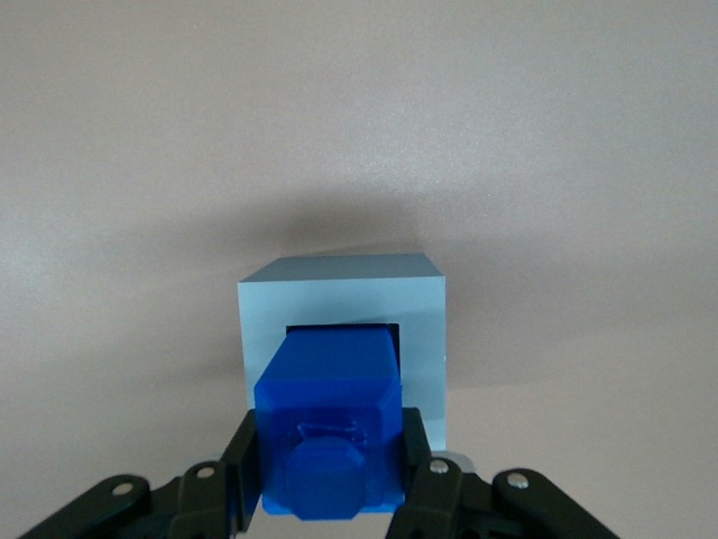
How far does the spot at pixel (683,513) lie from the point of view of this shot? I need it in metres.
0.288 metres
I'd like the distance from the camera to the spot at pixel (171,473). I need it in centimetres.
29.3 centimetres
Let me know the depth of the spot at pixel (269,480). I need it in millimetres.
130 millimetres
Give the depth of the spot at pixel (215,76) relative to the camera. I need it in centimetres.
25.2 centimetres
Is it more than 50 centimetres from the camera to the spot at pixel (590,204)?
No
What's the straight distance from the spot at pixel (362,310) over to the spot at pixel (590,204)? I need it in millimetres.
161 millimetres
